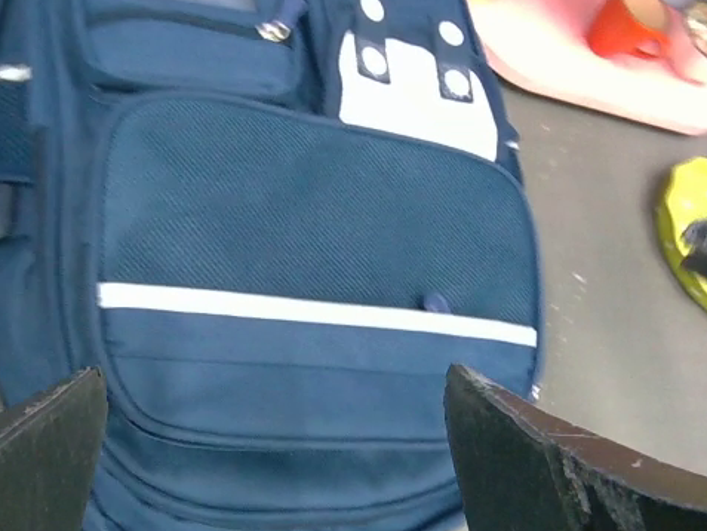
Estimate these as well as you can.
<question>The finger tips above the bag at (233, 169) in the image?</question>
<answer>No</answer>
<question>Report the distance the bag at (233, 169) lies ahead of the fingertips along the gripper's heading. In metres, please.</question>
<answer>Around 0.138 meters</answer>
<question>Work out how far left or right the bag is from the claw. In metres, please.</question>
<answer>Left: 0.018 meters</answer>
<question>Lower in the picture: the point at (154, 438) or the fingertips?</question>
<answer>The point at (154, 438)</answer>
